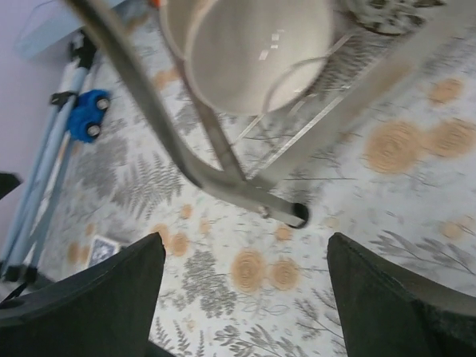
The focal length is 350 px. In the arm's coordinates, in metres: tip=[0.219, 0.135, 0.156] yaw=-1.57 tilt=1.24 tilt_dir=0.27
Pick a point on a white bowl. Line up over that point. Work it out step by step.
White bowl: pixel (251, 36)
Where the gripper would land: (371, 262)
Error right in the image ≈ -0.049 m
Error up in the image ≈ 0.179 m
Image right, in the arm's axes = (cos(yaw), sin(yaw)) = (cos(-1.57), sin(-1.57)) = (0.001, -1.000)
Image up, in the arm's axes = (-sin(yaw), cos(yaw)) = (1.000, 0.001)
Move = error right × image right + error up × image up = -0.049 × (0.001, -1.000) + 0.179 × (1.000, 0.001) = (0.179, 0.049) m
Goal = tip + move = (0.219, 0.135) + (0.179, 0.049) = (0.398, 0.184) m
Distance to move = √(0.179² + 0.049²) = 0.186 m
Lined up to begin with (within 0.02 m)? 0.186 ≥ 0.02, so no
